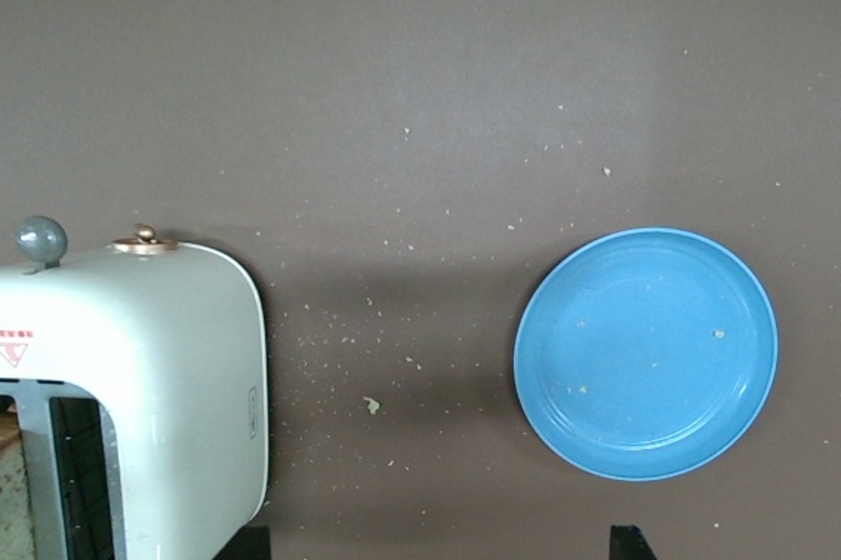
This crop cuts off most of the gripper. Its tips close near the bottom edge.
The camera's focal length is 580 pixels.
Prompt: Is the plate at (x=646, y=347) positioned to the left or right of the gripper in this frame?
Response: Right

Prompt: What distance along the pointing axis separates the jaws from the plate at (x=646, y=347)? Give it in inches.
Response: About 11.2 in

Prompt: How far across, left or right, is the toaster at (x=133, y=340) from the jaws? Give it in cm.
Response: 16.2 cm to the left

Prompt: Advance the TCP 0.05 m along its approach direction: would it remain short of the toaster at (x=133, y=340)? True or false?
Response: True

